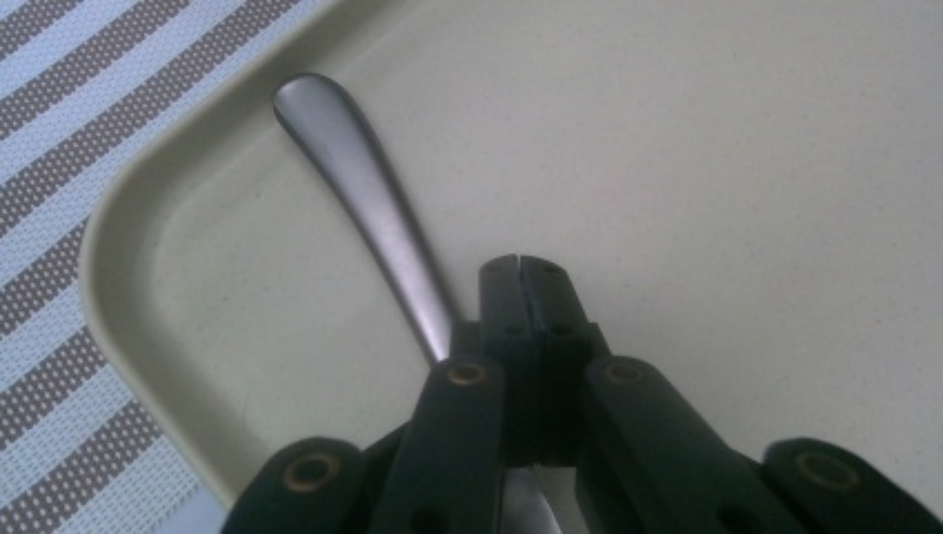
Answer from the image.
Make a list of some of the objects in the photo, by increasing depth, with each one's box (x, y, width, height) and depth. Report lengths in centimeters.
silver metal spoon: [274, 73, 286, 461]; 12.1 cm
beige plastic tray: [80, 0, 863, 514]; 12.2 cm

